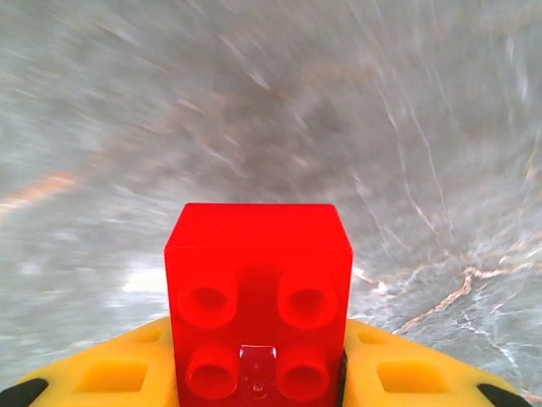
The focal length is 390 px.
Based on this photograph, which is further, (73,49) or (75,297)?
(75,297)

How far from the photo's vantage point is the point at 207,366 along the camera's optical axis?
0.068m

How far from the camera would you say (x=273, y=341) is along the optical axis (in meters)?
0.069

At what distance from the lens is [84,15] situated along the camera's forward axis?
0.395ft

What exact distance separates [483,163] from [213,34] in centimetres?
10.4

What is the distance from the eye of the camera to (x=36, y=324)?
152 mm

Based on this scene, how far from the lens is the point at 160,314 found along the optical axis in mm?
153

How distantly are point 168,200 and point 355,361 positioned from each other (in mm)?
91

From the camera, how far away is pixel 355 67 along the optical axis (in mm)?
129

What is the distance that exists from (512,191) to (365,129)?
2.34 inches

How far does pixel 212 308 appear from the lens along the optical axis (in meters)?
0.066

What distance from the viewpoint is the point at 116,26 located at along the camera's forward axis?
4.79 inches

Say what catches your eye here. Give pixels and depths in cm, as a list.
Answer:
- grey worktop (418, 107): 13.3 cm
- small red studded plastic brick (258, 295): 6.6 cm

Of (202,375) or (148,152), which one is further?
(148,152)

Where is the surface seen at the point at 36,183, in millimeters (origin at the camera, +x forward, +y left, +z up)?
(136, 85, 7)

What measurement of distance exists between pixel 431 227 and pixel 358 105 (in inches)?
2.11

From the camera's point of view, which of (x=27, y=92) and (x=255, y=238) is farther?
(x=27, y=92)

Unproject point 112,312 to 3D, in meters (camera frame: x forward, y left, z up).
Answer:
(0.152, 0.063, -0.043)
